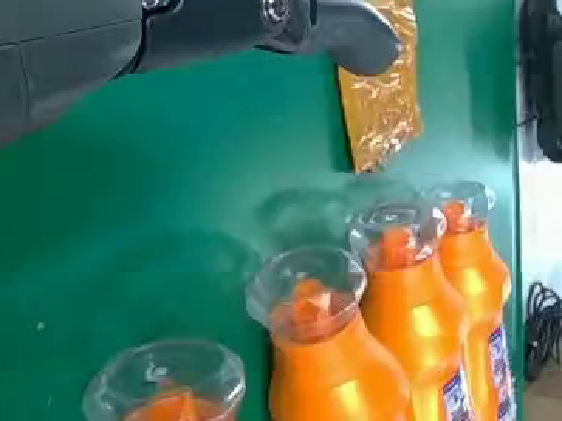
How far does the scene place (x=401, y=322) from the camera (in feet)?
1.334

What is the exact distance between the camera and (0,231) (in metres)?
0.223

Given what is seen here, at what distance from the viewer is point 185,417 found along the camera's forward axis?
236mm

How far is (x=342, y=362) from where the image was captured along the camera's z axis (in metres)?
0.325

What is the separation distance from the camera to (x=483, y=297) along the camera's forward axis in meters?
0.504

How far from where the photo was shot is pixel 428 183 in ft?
1.854

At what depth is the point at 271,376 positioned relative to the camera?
1.220 ft

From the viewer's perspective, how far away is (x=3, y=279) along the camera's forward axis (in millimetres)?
226
